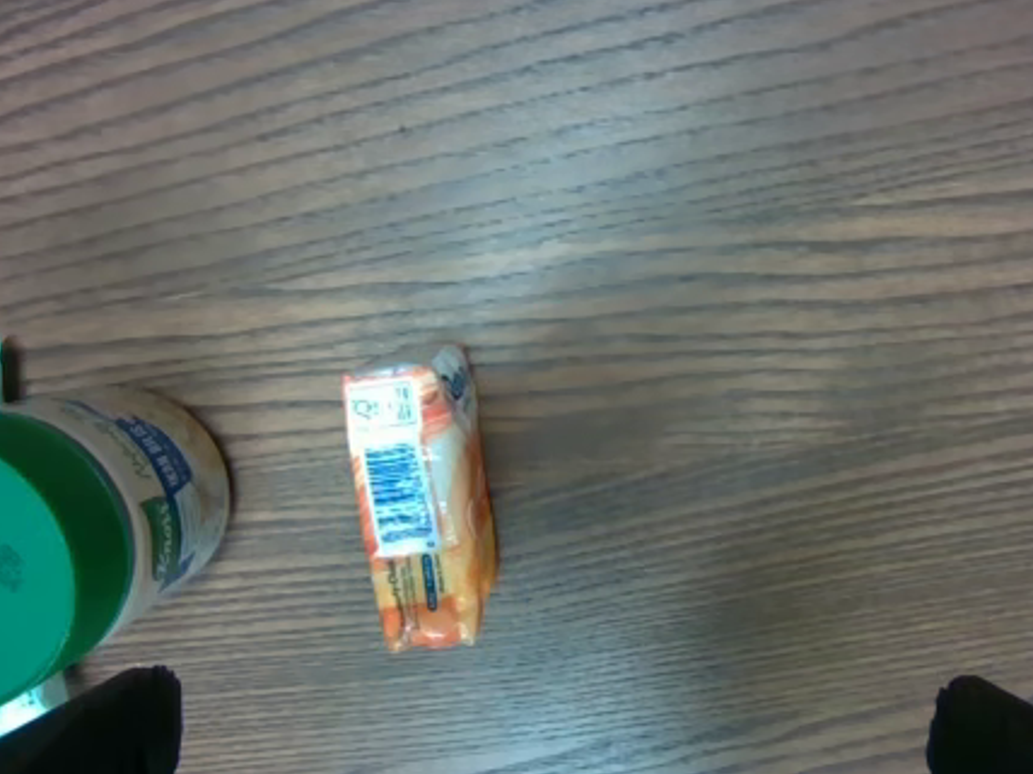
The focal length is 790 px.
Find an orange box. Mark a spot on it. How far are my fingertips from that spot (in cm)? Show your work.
Where the fingertips would meet: at (559, 713), depth ≈ 9.5 cm
Orange box: at (409, 396), depth ≈ 19.0 cm
Forward = object depth − fingertip depth = 19.0 − 9.5 = 9.5 cm
Right of the fingertips ≈ -3.7 cm
Down from the fingertips ≈ -4.2 cm
Total distance = √(forward² + right² + down²) = √(9.5² + (-3.7)² + (-4.2)²) = 11.0 cm
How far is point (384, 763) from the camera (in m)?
0.262
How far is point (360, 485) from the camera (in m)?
0.196
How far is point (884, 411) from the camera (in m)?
0.242
